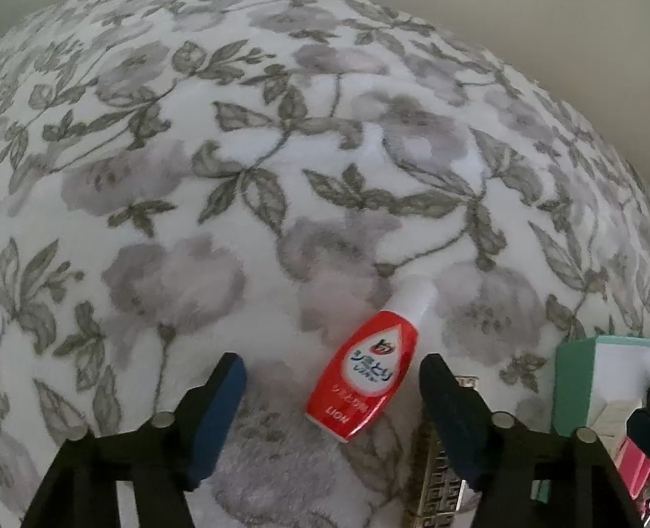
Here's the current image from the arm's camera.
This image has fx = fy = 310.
Find the gold patterned bar. Give the pixel, then the depth in centimeters.

(435, 488), 10 centimetres

At which pixel can you see a red bottle, and how far away, in centimeters?

(367, 376), 11 centimetres

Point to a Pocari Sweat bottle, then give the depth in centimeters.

I can't spot any Pocari Sweat bottle.

